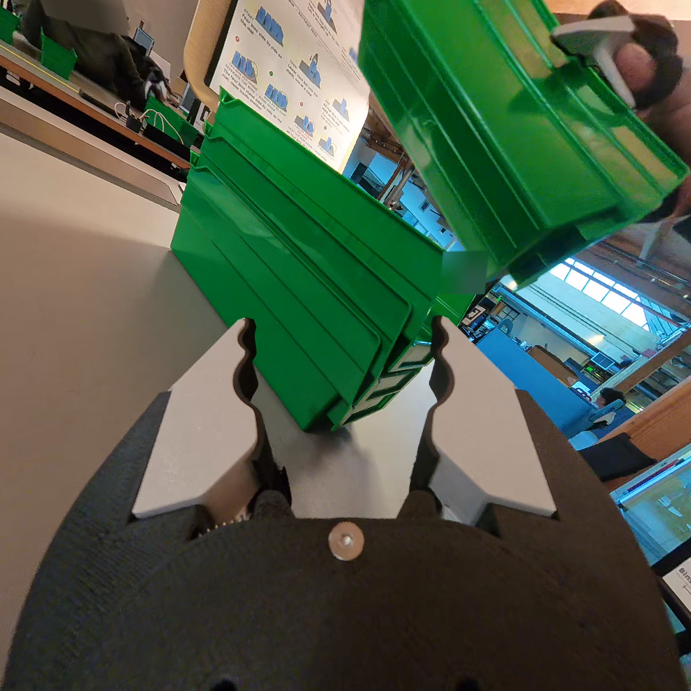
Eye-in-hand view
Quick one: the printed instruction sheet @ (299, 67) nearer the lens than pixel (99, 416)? no
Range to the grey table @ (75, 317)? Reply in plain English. The depth of the grey table @ (75, 317) is 18.2 cm.
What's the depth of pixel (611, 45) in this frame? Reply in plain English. In camera coordinates, pixel (611, 45) has a depth of 19.7 cm.
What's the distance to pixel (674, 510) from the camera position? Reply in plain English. The distance between the lens and pixel (674, 510) is 392.3 cm.
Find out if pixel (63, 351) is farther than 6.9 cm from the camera yes
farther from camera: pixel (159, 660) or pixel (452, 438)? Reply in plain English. Of pixel (159, 660) and pixel (452, 438), the one with the larger depth is pixel (452, 438).
